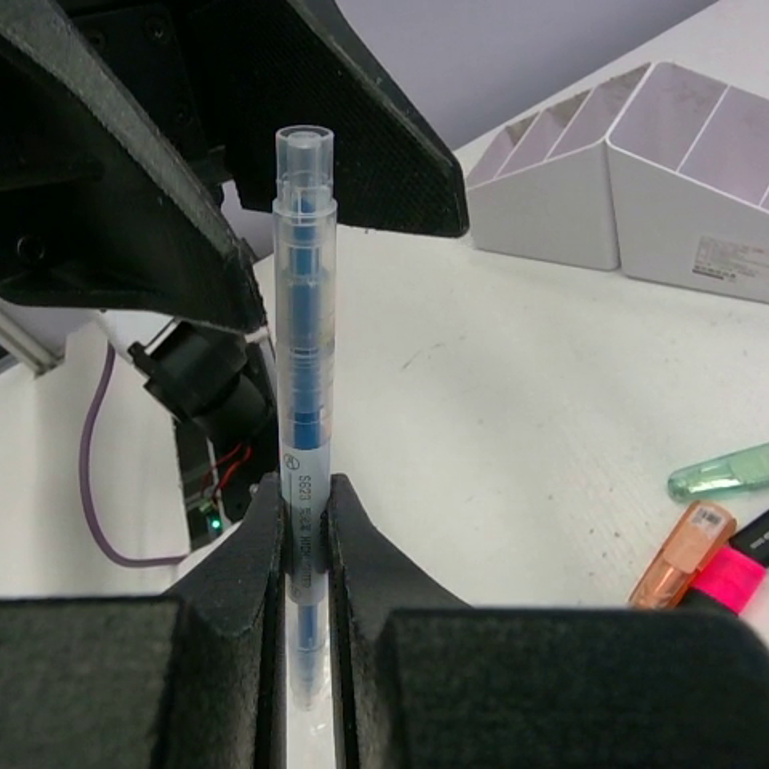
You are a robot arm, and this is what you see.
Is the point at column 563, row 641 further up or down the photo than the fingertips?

Down.

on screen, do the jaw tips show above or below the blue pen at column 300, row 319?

Below.

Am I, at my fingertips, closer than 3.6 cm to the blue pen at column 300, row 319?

No.

